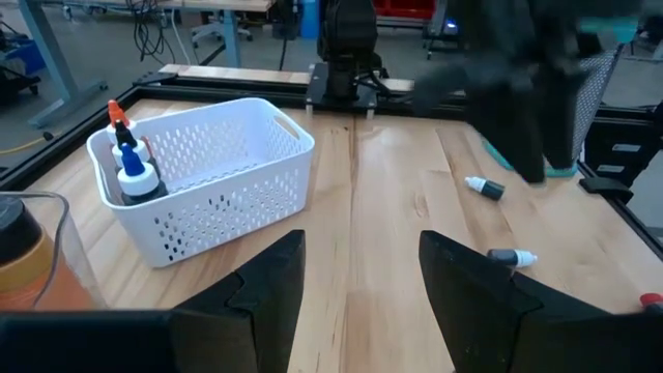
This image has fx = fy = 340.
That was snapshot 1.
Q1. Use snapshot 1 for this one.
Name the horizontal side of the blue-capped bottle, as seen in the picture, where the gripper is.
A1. right

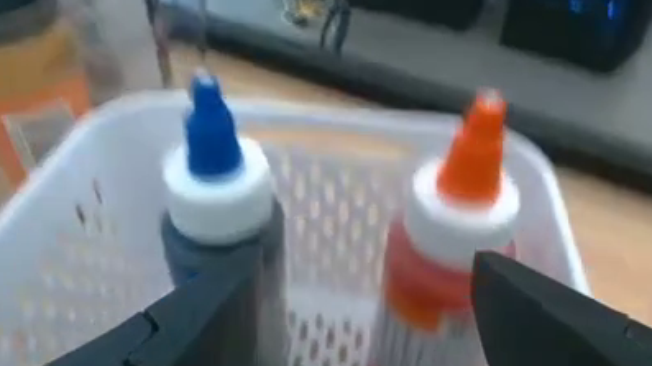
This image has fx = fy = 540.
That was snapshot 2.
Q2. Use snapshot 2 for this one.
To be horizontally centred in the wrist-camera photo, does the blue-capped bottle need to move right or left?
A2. right

